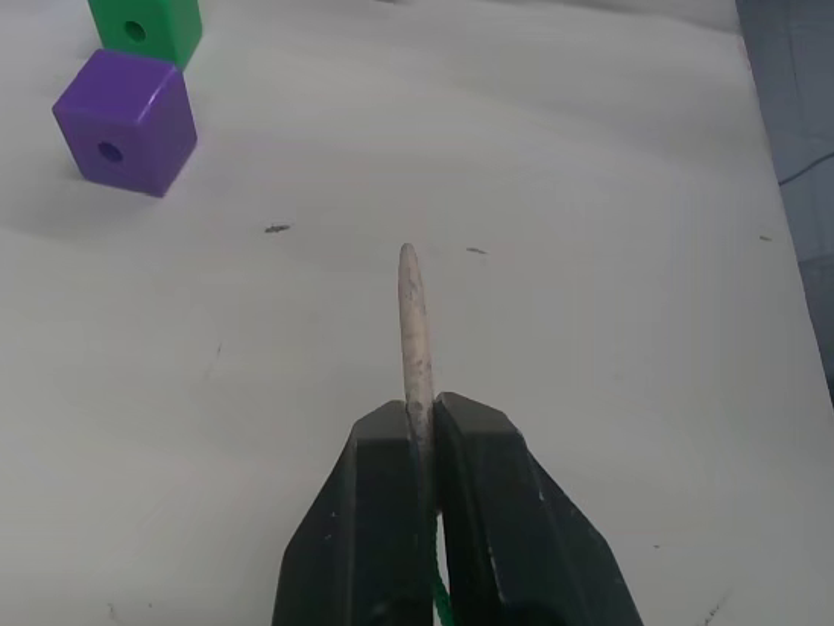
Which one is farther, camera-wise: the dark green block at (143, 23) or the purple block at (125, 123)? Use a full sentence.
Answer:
Out of the dark green block at (143, 23) and the purple block at (125, 123), the one further from the camera is the dark green block.
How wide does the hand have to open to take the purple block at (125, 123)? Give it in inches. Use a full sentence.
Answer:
The purple block at (125, 123) is approximately 1.6 inches in width.
